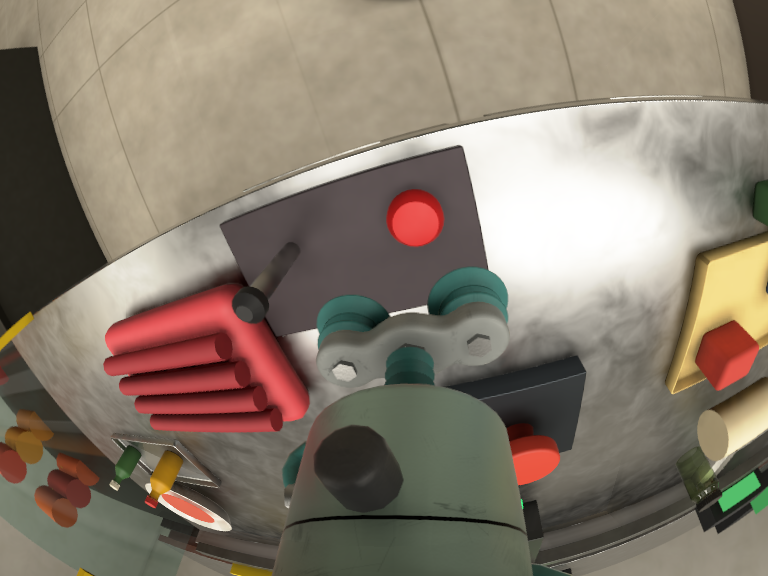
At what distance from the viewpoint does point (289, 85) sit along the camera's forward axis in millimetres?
949

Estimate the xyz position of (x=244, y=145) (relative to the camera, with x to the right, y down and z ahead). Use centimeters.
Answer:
(-51.4, -52.5, 106.0)

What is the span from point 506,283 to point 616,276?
12.5 cm

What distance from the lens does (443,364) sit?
11.2 centimetres

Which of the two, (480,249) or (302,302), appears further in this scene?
(302,302)

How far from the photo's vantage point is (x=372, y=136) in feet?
3.382

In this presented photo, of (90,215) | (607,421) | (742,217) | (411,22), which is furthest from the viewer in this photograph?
(90,215)

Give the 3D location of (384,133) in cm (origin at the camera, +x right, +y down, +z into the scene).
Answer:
(0.2, -51.9, 102.3)

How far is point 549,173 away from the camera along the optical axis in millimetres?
239

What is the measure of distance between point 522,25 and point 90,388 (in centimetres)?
156.1

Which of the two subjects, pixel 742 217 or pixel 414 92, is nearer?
pixel 742 217

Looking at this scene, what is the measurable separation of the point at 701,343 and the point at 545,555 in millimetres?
672

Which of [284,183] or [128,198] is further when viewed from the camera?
[128,198]

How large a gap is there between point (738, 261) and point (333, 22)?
1202 mm

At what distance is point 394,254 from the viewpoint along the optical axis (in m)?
0.274

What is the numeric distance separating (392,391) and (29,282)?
1780 mm

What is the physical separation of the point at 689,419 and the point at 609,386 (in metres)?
0.316

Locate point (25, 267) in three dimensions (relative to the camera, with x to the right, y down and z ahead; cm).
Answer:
(-161.1, -9.2, 84.0)

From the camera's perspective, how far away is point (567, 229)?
26.1 cm

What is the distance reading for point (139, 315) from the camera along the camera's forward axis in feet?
1.039

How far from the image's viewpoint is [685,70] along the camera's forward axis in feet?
2.352

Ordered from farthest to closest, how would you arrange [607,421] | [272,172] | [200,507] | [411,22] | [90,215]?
1. [90,215]
2. [272,172]
3. [411,22]
4. [200,507]
5. [607,421]

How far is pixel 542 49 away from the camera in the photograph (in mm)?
817
